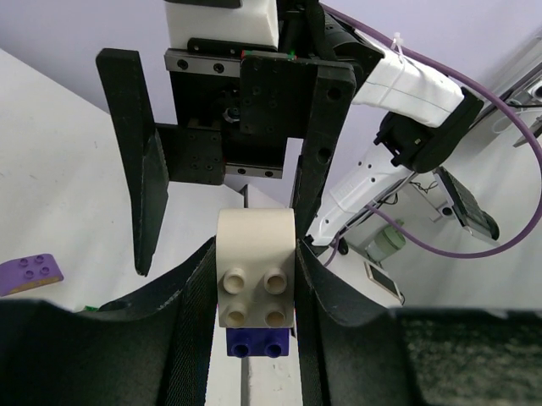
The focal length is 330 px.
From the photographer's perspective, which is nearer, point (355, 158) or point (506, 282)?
point (355, 158)

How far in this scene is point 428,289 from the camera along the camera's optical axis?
3.778 feet

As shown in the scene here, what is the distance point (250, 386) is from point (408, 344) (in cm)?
50.8

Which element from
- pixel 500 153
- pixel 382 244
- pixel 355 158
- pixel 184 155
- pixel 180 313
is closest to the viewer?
pixel 180 313

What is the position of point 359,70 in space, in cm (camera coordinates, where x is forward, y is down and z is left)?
(28.1, -11.5, -7.6)

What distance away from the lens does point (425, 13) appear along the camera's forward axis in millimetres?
622

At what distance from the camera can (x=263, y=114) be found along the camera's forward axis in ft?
0.63

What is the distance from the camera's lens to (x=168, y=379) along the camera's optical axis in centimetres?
7.3

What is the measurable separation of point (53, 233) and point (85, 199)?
0.09 meters

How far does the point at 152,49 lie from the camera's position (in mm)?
648

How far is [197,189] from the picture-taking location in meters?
0.74

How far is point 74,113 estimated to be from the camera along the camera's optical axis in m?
0.63

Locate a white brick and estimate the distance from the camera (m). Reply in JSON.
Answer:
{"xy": [257, 254], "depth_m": 0.132}

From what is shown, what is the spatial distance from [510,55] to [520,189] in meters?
0.39

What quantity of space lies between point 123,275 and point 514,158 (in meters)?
1.03

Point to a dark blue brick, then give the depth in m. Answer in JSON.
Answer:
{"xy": [258, 342], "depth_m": 0.145}

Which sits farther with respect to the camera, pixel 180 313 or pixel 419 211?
pixel 419 211

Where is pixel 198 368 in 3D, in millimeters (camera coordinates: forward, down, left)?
(101, 50, 22)

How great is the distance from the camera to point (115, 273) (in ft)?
1.51
